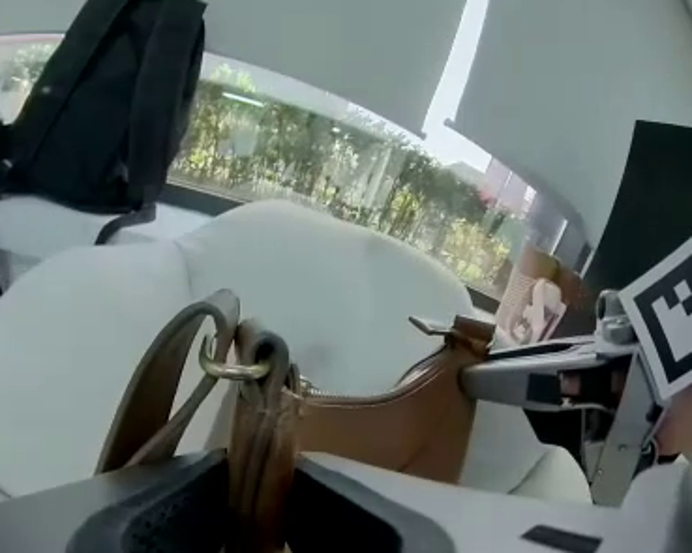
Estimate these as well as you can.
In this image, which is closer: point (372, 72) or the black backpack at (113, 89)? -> black backpack at (113, 89)
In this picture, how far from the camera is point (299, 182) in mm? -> 779
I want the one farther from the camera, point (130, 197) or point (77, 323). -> point (130, 197)
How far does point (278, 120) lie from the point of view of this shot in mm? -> 679
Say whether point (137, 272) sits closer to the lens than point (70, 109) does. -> Yes
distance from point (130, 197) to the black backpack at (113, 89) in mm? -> 201
